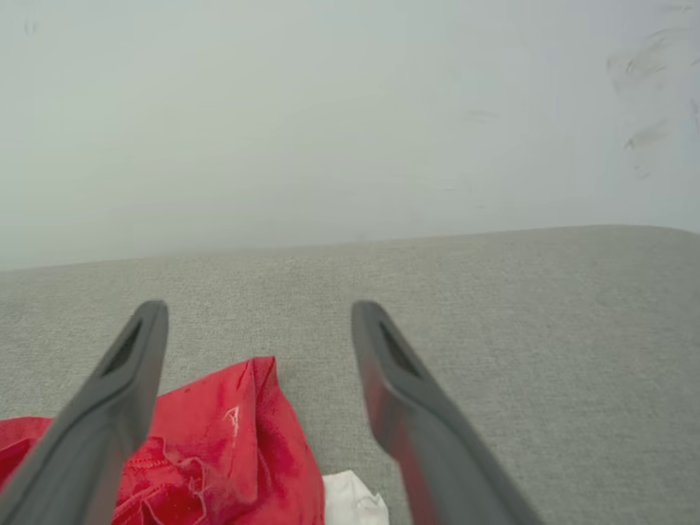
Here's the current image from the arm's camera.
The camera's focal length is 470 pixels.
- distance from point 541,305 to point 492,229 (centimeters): 33
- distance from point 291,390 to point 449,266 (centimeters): 20
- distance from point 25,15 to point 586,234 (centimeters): 70
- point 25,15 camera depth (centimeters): 53
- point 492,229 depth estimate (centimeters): 70
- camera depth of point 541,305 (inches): 15
